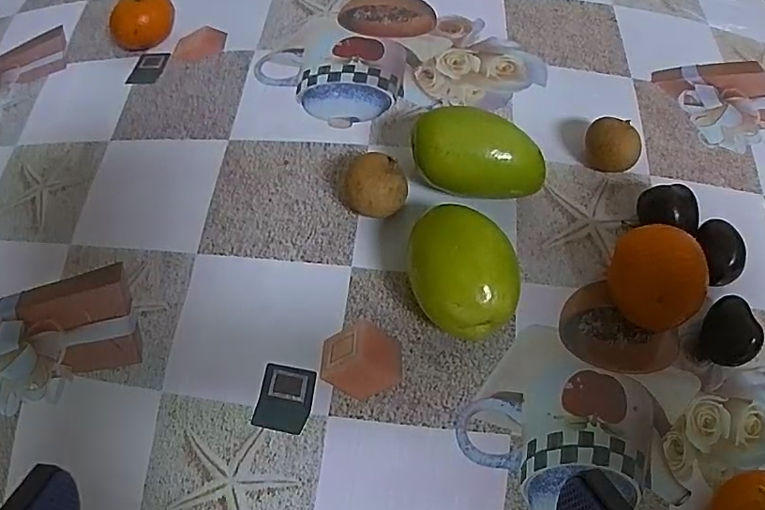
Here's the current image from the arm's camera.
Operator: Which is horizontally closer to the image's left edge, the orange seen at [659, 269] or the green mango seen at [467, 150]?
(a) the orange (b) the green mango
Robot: b
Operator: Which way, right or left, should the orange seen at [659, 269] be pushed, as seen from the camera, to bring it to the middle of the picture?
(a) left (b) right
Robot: a
